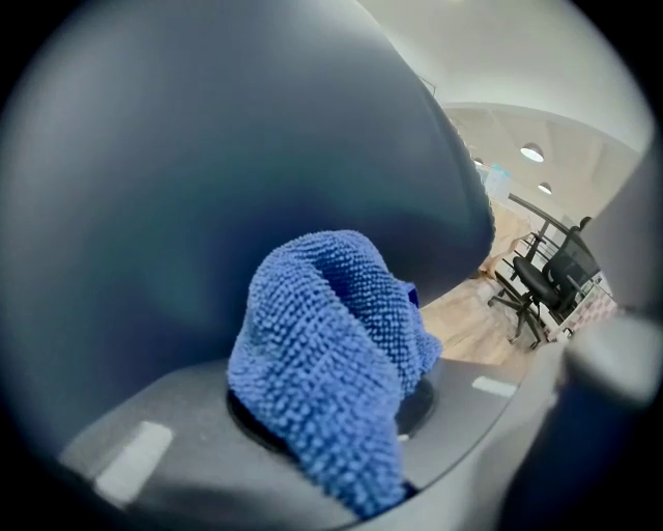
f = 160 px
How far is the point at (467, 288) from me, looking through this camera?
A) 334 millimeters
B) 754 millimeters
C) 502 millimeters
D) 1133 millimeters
D
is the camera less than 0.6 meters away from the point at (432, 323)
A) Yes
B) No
B
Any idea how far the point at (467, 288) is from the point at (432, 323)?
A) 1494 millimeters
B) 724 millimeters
B
